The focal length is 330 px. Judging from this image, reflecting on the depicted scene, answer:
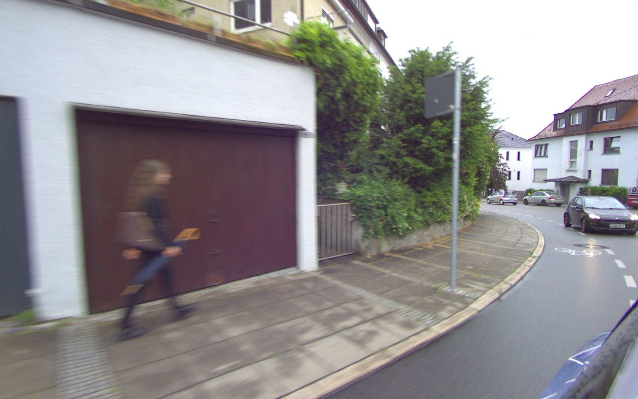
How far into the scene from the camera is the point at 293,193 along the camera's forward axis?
5361 mm

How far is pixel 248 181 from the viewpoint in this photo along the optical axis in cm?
486

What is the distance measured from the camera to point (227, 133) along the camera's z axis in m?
4.62

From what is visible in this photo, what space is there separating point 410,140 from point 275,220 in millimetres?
4570

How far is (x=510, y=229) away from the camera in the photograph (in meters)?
12.9

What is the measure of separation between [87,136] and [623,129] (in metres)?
42.4

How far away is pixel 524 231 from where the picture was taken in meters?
12.3

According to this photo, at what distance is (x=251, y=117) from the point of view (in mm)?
4714

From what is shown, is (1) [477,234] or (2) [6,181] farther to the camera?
(1) [477,234]

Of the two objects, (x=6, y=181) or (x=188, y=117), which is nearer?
(x=6, y=181)

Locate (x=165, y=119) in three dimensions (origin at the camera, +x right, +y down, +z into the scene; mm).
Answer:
(-1836, -899, 4056)

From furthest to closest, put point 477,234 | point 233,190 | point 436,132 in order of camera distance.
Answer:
1. point 477,234
2. point 436,132
3. point 233,190

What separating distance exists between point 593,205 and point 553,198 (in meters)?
23.1

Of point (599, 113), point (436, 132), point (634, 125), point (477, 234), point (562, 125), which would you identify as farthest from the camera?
point (562, 125)

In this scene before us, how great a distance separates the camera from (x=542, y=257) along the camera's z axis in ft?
26.4

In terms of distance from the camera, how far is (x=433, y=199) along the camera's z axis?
8384 mm

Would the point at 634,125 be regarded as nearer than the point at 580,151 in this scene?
Yes

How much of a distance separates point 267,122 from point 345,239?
289cm

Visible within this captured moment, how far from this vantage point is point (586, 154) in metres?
34.9

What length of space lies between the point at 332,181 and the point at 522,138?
57.7 metres

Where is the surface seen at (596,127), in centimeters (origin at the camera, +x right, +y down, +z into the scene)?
(2920, -683, 3412)

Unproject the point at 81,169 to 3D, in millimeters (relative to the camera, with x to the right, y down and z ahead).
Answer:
(-2486, -268, 3523)

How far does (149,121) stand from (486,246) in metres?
8.23
